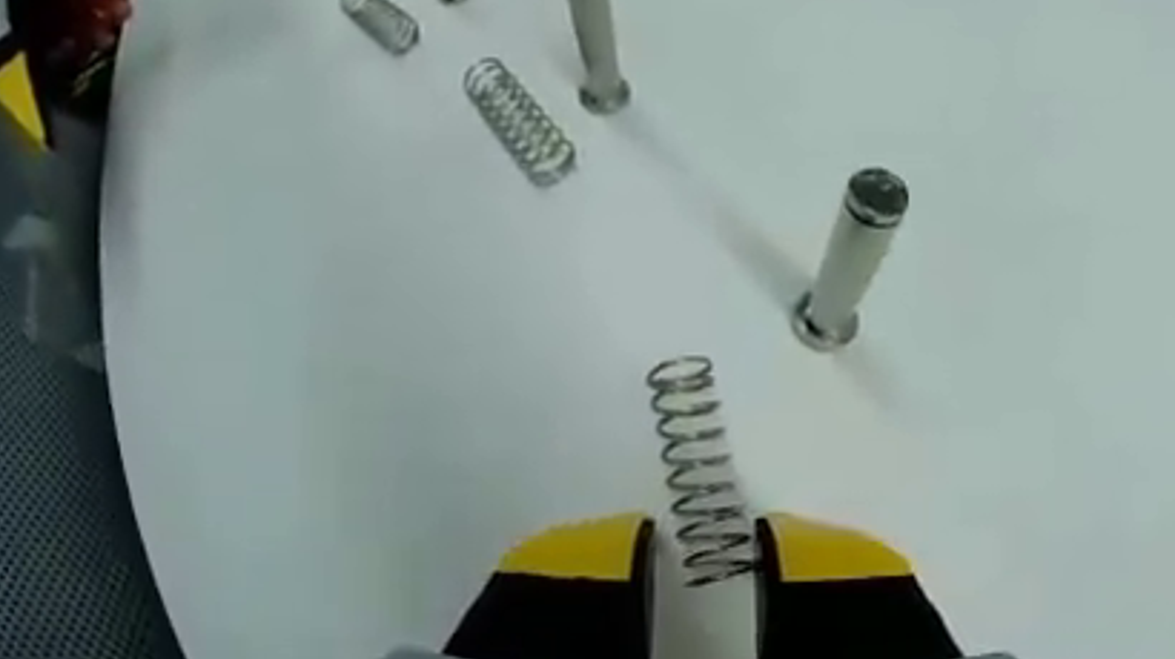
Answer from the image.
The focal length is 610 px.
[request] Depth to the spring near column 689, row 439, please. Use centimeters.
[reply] 14.0 cm
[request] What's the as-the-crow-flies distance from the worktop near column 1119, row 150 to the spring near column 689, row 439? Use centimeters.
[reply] 19.1 cm
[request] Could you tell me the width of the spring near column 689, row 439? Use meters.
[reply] 0.016 m
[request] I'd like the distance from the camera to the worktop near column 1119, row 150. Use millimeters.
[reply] 185 mm
